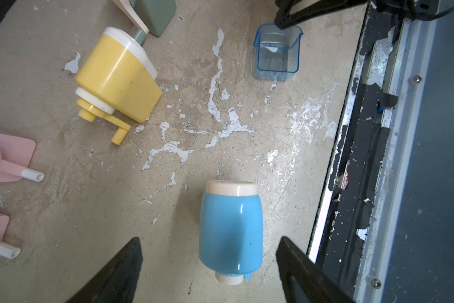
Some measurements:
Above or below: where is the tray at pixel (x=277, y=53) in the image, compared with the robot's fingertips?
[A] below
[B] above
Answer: B
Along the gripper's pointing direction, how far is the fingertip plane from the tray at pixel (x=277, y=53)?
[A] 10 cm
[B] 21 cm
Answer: B
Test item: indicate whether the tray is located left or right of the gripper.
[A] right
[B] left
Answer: A
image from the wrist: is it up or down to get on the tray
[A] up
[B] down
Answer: A
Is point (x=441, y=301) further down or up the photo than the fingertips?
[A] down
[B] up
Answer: A
